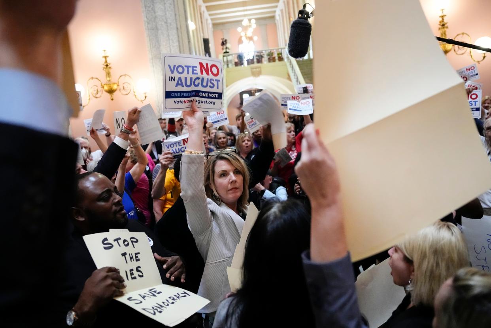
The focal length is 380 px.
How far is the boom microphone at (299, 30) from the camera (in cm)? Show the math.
Opposite edges: (305, 3), (297, 59)
Real span across the view ≈ 30.5 cm
Apparent span = sqrt((305 - 297)^2 + (59 - 3)^2) = 57 px
Depth = focal length * real span / apparent span = 380 * 30.5 / 57 = 203.3 cm
